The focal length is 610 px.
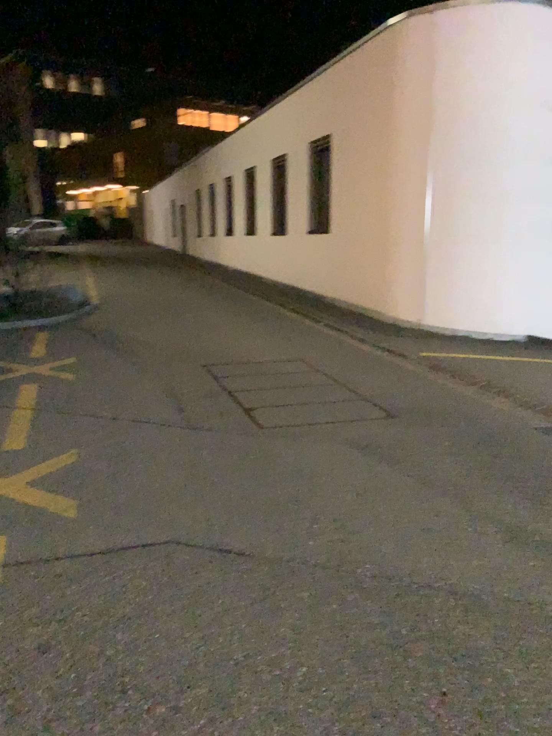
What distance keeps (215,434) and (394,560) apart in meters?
1.94

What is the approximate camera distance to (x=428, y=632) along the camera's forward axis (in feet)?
7.70

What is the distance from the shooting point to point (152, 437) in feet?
14.3

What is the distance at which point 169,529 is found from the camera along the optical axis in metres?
3.07

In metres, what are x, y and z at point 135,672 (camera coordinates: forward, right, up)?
(2.09, -0.48, -1.07)

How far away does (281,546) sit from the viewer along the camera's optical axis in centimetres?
294

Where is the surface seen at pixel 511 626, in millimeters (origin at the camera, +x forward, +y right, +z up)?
(2398, 930, -1048)

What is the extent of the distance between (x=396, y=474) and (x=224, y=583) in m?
1.59

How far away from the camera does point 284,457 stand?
4074 mm

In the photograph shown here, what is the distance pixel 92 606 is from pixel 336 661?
992 mm

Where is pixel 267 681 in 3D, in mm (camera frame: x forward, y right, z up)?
(2066, -25, -1087)

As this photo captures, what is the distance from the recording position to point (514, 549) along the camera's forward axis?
2.97 metres

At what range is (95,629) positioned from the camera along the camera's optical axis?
90.9 inches

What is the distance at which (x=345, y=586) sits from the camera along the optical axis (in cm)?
264

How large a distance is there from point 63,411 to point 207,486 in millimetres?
1811

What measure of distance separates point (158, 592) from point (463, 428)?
3041 mm

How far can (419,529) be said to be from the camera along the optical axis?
3148 millimetres

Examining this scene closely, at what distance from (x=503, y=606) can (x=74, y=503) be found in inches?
85.8
